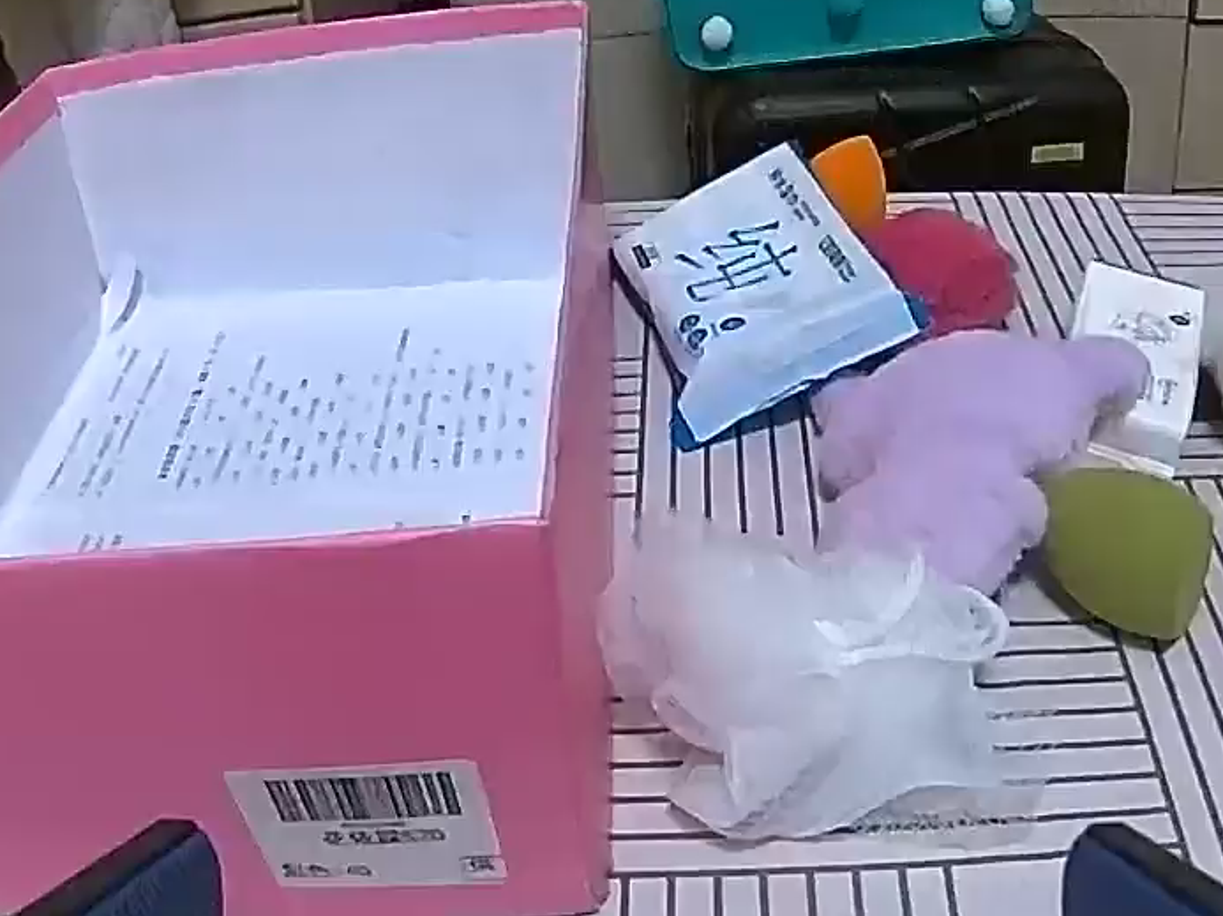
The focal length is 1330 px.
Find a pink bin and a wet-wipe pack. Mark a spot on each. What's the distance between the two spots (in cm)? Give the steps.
Pink bin: at (177, 468), depth ≈ 41.1 cm
Wet-wipe pack: at (756, 285), depth ≈ 42.0 cm
Gap in the image plane ≈ 19.6 cm
Depth gap = 42.0 − 41.1 = 0.9 cm
Straight-line distance = √(gap in the image plane² + depth gap²) = √(19.6² + 0.9²) = 19.6 cm
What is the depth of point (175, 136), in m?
0.447
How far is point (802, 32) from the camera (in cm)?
97.6
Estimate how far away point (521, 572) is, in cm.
21.0
